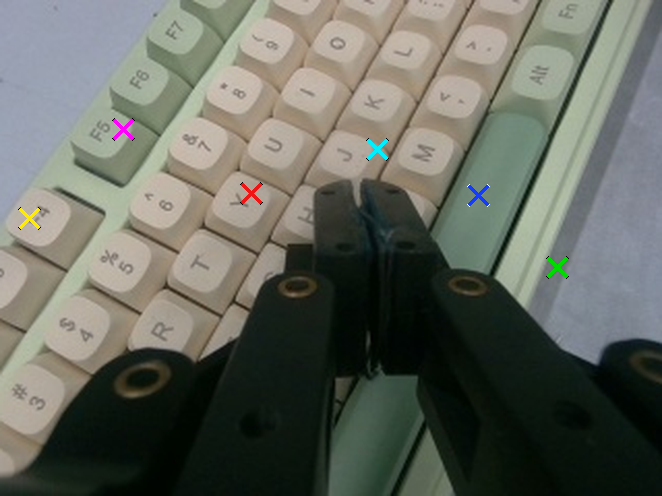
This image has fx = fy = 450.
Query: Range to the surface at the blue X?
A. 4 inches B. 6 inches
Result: A
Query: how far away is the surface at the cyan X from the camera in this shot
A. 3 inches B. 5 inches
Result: B
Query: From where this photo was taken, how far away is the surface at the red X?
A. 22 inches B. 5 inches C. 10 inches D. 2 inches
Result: B
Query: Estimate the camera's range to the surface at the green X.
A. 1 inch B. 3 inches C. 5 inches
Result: C
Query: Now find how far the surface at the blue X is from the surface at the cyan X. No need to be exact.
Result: 1 inch.
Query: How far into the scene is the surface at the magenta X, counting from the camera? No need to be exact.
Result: 5 inches.
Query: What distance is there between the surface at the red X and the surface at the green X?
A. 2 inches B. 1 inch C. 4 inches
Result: C
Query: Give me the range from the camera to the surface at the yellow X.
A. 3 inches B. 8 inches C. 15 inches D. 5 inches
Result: D
